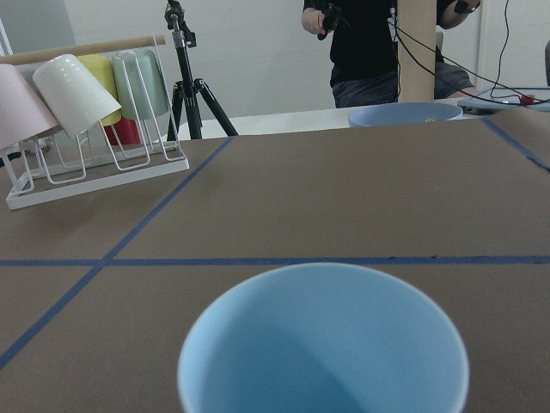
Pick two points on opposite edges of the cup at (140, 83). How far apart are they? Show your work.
Real span: about 6.0 cm
Edges: (117, 88), (162, 79)
Apparent span = sqrt((162 - 117)^2 + (88 - 79)^2) = 46 px
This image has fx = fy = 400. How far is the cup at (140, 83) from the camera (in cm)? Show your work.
Distance = focal length * real span / apparent span = 400 * 6.0 / 46 = 52.2 cm
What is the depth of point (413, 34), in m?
1.093
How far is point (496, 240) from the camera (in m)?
0.301
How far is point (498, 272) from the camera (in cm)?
26.7
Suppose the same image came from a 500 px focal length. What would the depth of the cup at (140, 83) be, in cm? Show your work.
Distance = focal length * real span / apparent span = 500 * 6.0 / 46 = 65.2 cm
